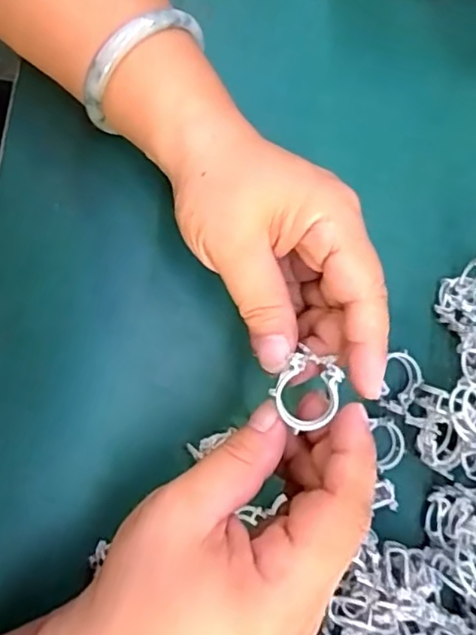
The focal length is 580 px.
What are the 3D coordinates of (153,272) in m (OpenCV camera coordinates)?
(-0.046, -0.026, 0.305)

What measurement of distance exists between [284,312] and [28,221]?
15.0cm

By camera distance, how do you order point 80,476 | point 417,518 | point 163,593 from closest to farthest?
point 163,593
point 80,476
point 417,518

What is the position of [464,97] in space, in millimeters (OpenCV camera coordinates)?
(134, -133, 339)

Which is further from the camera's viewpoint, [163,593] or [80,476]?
[80,476]

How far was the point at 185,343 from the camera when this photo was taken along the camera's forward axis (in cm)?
30.6

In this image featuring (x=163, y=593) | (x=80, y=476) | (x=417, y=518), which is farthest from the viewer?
(x=417, y=518)

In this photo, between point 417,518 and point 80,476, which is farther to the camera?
point 417,518

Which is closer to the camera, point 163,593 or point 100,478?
point 163,593

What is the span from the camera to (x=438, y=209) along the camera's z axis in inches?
13.23

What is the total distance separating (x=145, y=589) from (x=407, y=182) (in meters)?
0.244

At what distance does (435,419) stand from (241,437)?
0.381 ft

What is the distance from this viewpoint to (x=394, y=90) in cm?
32.6

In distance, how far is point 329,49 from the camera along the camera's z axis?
1.044 feet

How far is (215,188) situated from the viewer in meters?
0.230

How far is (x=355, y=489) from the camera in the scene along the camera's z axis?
0.209 metres

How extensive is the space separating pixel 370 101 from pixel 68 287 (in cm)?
19.8

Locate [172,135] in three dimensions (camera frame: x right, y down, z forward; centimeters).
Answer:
(-2.8, -7.9, 23.8)

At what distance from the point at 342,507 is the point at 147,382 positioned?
0.427 ft

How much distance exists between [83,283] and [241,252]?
0.355ft

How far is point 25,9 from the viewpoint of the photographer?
0.793 feet

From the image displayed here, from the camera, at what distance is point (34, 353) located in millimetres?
290

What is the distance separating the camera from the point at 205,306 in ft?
1.011
